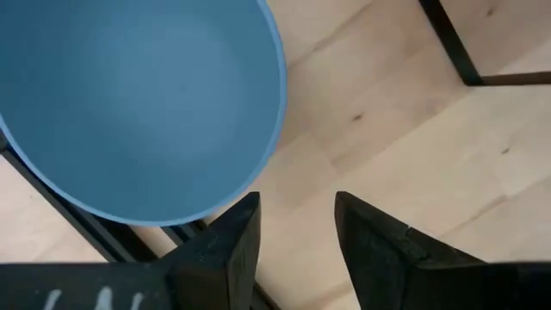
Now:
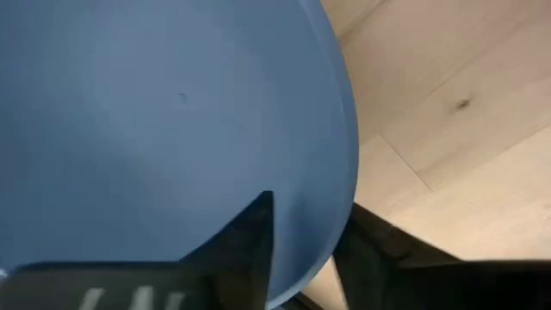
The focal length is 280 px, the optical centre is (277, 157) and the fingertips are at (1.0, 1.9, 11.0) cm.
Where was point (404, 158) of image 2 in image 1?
[324, 150]
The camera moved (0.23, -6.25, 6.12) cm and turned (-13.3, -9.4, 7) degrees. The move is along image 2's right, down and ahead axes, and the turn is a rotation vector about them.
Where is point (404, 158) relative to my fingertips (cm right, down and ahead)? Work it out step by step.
Same point in image 1: (324, 150)
Lens distortion: small
Corrected for the turn = (324, 150) rotated by (13.3, 9.4, -7) degrees = (370, 72)
Parallax in y = 72 − 158 = -86 px
Pixels from centre = 72 − 157 = -85 px
Depth = (focal length × move down − pixels from centre × move ahead) ÷ parallax = (280 × (-6.25) − (-85) × 6.12) ÷ (-86) = (-1750 − (-520.2)) ÷ (-86) = -1229.8 ÷ (-86) = 14.3 cm
Right of the camera = (x − centre x) × depth ÷ focal length = (404 − 277) × 14.3 ÷ 280 = 6.5 cm
Down from the camera = (y − centre y) × depth ÷ focal length = (158 − 157) × 14.3 ÷ 280 = 0.1 cm
Offset = (right, down, depth) − fingertips = (6.5, 0.1, 14.3) − (1.0, 1.9, 11.0) = (5.5, -1.8, 3.3) cm
Is that point where the fingertips would close? no
